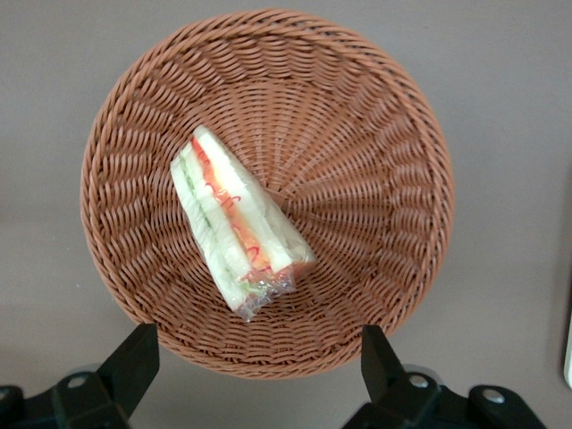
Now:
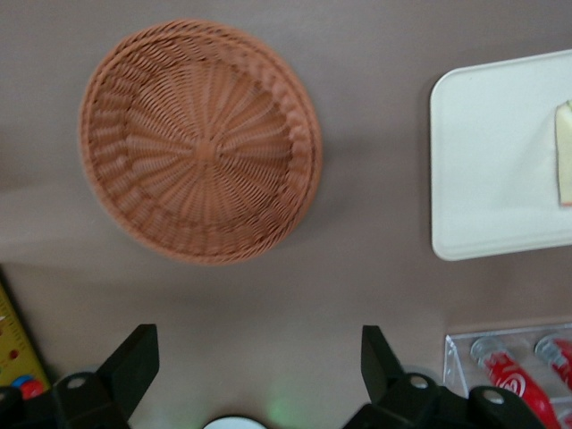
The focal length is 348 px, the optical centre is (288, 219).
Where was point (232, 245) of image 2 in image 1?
[285, 350]
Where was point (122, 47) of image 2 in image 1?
[180, 39]
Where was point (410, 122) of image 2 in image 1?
[556, 200]
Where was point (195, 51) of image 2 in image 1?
[280, 63]
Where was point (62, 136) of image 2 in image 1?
[58, 160]
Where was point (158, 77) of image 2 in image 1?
[217, 94]
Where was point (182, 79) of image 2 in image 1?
[252, 101]
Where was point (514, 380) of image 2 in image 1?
out of view
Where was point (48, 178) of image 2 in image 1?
[24, 217]
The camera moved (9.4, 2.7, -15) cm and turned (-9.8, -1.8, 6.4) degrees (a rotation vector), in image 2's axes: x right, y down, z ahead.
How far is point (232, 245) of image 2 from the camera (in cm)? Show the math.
In image 1: (285, 350)
Lens distortion: small
Without the rotation = (285, 350) rotated by (9.8, 1.8, -6.4) degrees = (307, 285)
Parallax in x = 307 - 232 = 75 px
Pixels from centre = 307 - 288 = 19 px
Depth = (focal length * move right - pixels from centre * move ahead) / parallax = (348 * 9.4 - 19 * (-15)) / 75 = (3271.2 - (-285)) / 75 = 3556.2 / 75 = 47.4 cm
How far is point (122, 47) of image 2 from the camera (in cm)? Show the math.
In image 1: (180, 39)
Lens distortion: small
Without the rotation = (180, 39) rotated by (9.8, 1.8, -6.4) degrees = (156, -27)
Parallax in y = -27 - 47 = -74 px
Pixels from centre = -27 - 219 = -246 px
Depth = (focal length * move down - pixels from centre * move ahead) / parallax = (348 * 2.7 - (-246) * (-15)) / (-74) = (939.6 - 3690) / (-74) = -2750.4 / (-74) = 37.2 cm
